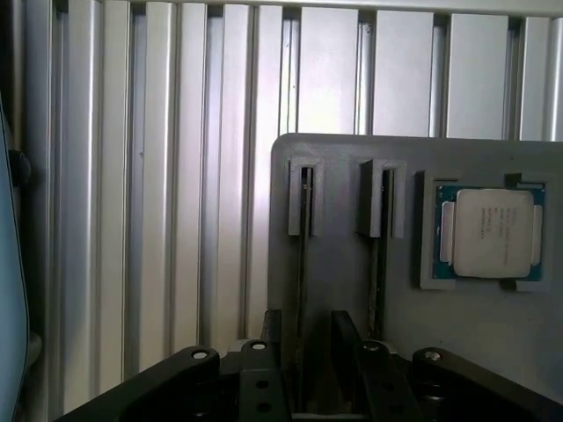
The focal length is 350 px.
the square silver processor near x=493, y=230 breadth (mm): 38
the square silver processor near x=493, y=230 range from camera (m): 0.163
